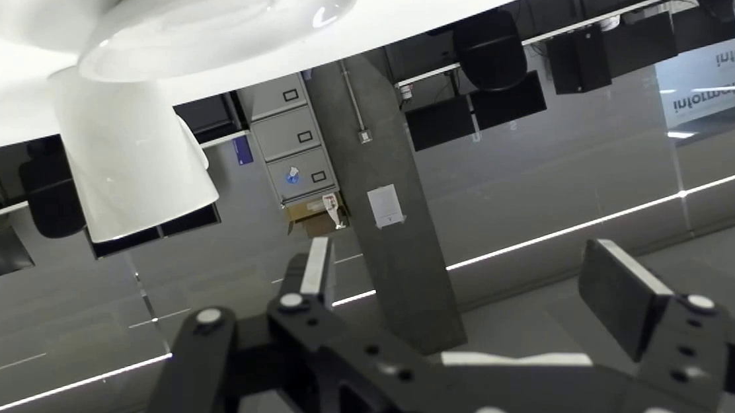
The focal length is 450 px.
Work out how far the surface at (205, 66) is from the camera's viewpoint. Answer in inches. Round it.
12 in
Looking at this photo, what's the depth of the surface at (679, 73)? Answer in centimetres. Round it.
382 cm
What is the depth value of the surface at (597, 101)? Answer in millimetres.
3842 mm
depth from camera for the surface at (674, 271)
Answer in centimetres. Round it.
363 cm
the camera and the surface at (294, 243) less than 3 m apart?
Nope
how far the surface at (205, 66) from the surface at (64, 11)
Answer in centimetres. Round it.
10 cm
